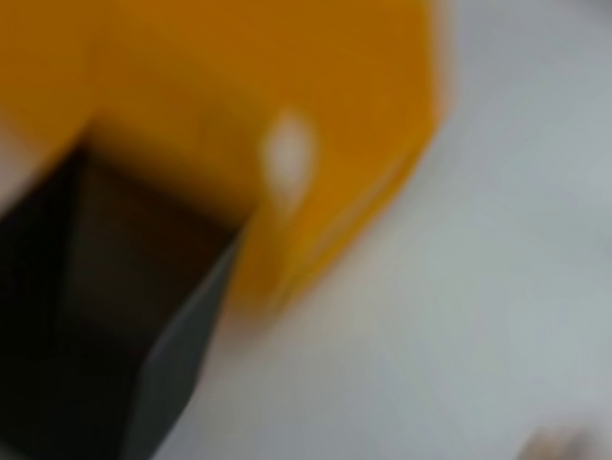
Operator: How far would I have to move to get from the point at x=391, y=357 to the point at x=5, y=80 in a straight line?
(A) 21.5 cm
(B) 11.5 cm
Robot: A
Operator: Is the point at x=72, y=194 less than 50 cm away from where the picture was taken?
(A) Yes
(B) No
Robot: A
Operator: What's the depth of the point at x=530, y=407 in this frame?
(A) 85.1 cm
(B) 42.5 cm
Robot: B
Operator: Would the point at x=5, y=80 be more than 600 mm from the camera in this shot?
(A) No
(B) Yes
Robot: A
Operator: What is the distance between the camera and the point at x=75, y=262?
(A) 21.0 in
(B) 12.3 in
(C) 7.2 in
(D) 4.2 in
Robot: B
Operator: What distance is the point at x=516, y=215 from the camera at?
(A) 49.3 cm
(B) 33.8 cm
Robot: A
